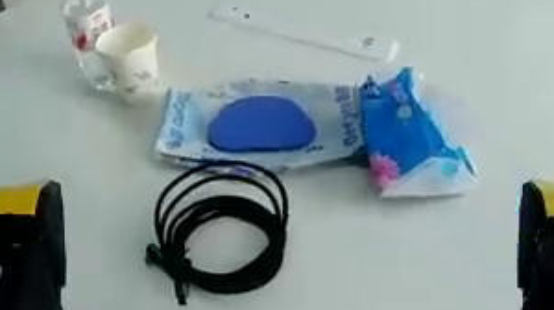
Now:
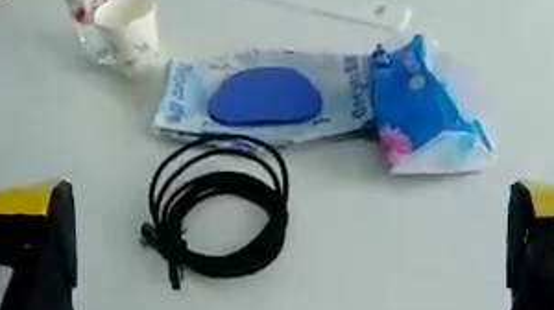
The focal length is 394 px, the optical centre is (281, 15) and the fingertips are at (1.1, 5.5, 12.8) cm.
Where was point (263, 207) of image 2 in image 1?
[262, 229]
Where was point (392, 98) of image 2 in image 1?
[381, 127]
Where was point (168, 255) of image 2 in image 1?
[174, 273]
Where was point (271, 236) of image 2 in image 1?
[271, 255]
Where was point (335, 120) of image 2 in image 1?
[327, 147]
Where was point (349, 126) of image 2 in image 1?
[342, 153]
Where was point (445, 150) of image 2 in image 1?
[432, 175]
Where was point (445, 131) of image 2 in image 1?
[432, 158]
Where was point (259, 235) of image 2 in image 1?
[260, 255]
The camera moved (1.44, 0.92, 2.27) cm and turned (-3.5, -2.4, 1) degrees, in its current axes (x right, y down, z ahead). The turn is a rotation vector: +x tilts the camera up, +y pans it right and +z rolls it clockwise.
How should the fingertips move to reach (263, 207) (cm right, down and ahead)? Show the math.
Same point in image 1: (262, 229)
Lens distortion: significant, but it mostly cancels in the depth
Corrected for the turn = (262, 229) rotated by (3.5, 2.4, -1) degrees = (282, 199)
Parallax in x = 282 - 263 = 19 px
Pixels from centre = 282 - 281 = 1 px
Depth = (focal length * move right - pixels from centre * move ahead) / parallax = (394 * 1.44 - 1 * 2.27) / 19 = (567.36 - 2.27) / 19 = 565.09 / 19 = 29.7 cm
Right of the camera ~ -1.5 cm
Down from the camera ~ 15.8 cm
Offset = (right, down, depth) - fingertips = (-1.5, 15.8, 29.7) - (1.1, 5.5, 12.8) = (-2.6, 10.3, 16.9) cm
Is that point where the fingertips would close? no
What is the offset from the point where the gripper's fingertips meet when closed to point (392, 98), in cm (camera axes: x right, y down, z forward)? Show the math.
Same point in image 1: (381, 127)
Lens distortion: small
Corrected for the turn = (381, 127) rotated by (3.5, 2.4, -1) degrees = (399, 101)
Parallax in x = 399 - 392 = 7 px, too small to triangulate
Depth by eye ~ 34.1 cm
Right of the camera ~ 10.0 cm
Down from the camera ~ 7.5 cm
Offset = (right, down, depth) - fingertips = (10.0, 7.5, 34.1) - (1.1, 5.5, 12.8) = (8.9, 2.0, 21.3) cm
Is that point where the fingertips would close? no
